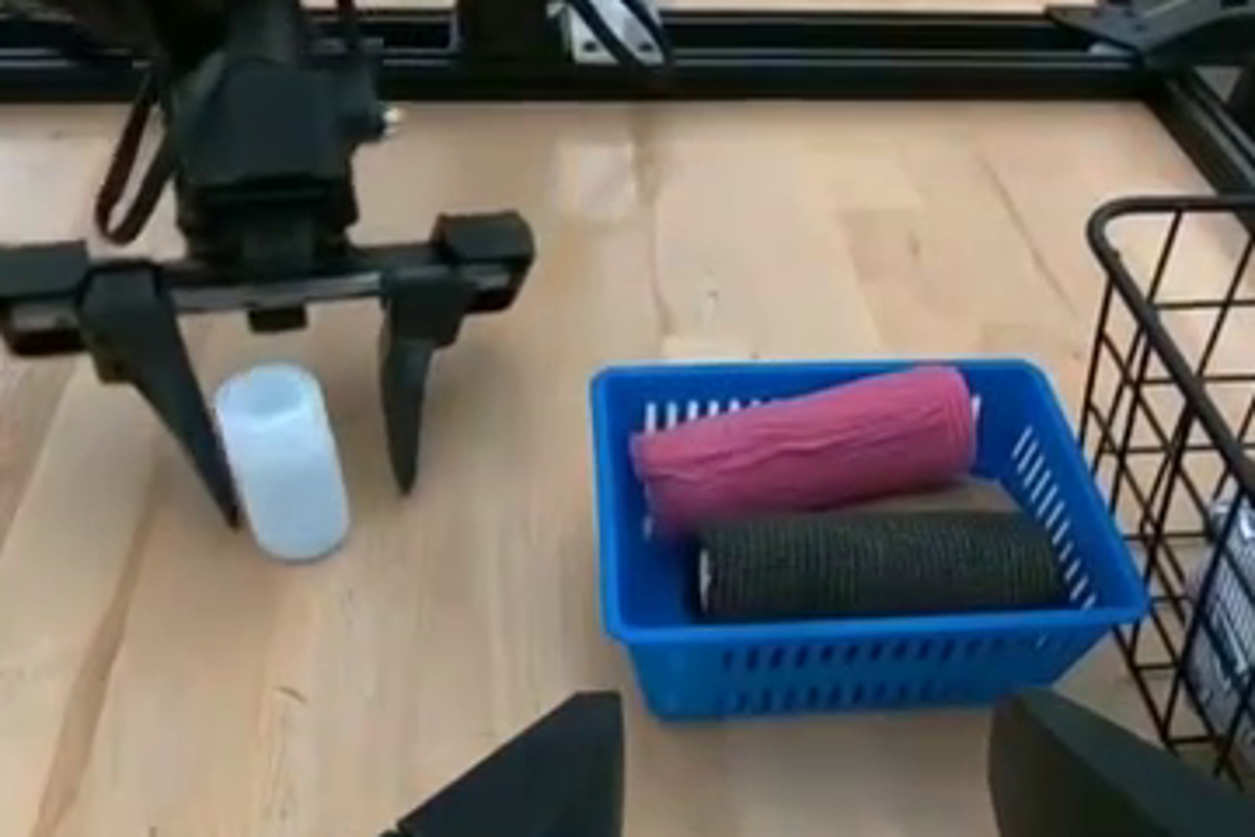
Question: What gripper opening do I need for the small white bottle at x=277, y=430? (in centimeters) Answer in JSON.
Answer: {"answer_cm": 3.3}

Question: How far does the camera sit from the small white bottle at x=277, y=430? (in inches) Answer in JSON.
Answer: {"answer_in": 14.2}

